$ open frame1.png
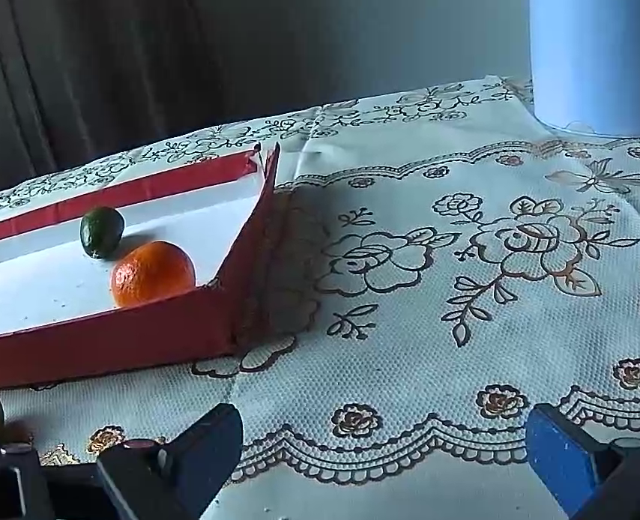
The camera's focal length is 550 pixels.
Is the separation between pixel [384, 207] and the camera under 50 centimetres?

yes

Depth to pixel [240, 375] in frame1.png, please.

approximately 22.9 centimetres

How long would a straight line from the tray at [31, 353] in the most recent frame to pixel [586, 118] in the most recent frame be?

approximately 40.6 centimetres

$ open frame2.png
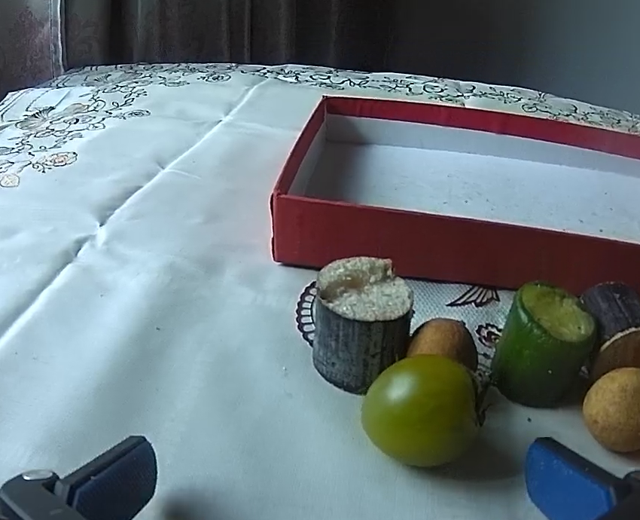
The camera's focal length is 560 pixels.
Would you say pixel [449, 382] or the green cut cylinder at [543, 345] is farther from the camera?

the green cut cylinder at [543, 345]

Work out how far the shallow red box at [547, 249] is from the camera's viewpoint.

approximately 22.8 centimetres

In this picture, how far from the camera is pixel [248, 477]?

approximately 15.6 centimetres

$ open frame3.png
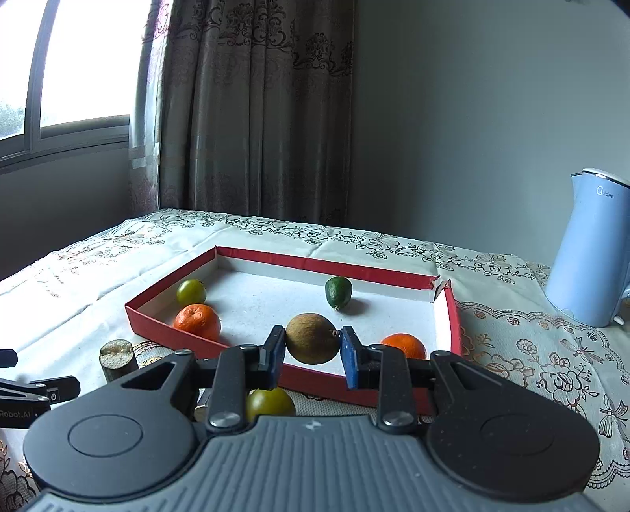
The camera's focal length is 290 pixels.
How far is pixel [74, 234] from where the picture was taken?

approximately 70.3 centimetres

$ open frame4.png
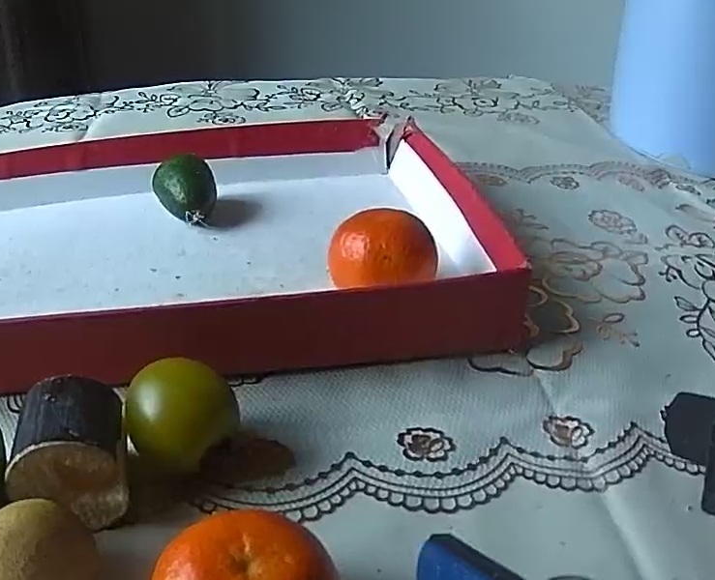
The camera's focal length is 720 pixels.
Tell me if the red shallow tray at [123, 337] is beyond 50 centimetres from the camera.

no

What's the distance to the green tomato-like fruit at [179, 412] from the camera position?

approximately 19.7 centimetres

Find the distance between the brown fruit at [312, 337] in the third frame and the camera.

approximately 12.7 centimetres

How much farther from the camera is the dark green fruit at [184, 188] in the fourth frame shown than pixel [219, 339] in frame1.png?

11.0 centimetres

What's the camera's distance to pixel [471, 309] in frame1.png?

approximately 23.6 centimetres

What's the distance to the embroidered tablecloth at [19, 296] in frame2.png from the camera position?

approximately 22.9 centimetres

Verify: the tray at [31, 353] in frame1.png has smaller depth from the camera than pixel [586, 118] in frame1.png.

yes

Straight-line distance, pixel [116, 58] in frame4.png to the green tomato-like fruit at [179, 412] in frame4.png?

approximately 120.9 centimetres

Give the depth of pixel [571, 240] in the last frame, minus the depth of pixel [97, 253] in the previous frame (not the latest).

-6.6 centimetres

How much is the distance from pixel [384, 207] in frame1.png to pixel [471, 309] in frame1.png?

approximately 12.5 centimetres

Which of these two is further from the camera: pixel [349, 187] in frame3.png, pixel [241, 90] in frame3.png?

pixel [349, 187] in frame3.png

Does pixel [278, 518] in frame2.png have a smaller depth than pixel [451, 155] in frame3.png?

yes

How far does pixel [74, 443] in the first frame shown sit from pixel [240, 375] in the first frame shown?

approximately 7.9 centimetres

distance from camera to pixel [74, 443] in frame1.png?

approximately 21.3 centimetres

